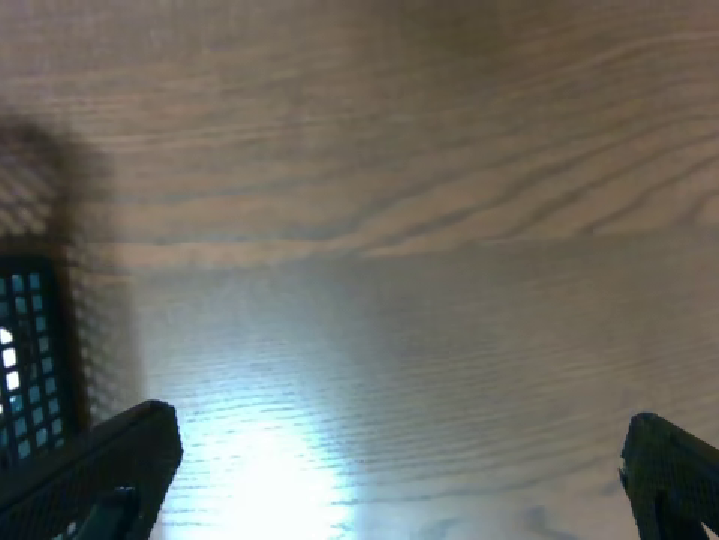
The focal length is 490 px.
Measured against the claw, the black basket at column 0, row 338 lies left.
Moving straight along its axis, the tool tip reaches the level of the black basket at column 0, row 338 after 13cm.
